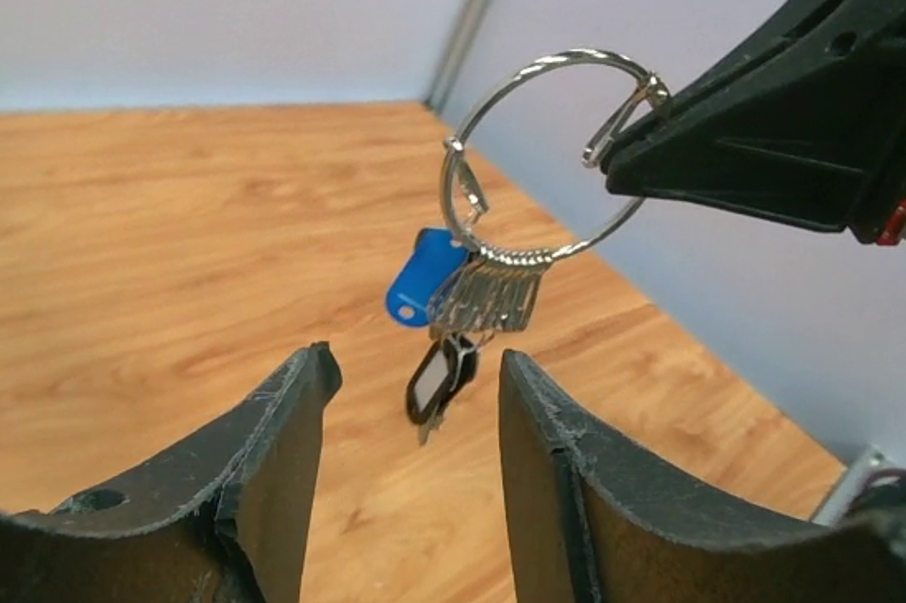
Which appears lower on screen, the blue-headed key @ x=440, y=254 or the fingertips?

The fingertips.

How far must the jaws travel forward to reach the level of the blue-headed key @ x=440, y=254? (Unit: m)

Around 0.093 metres.

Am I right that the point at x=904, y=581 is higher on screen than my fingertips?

No.

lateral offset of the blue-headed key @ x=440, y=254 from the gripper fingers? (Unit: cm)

Right: 1.0 centimetres.

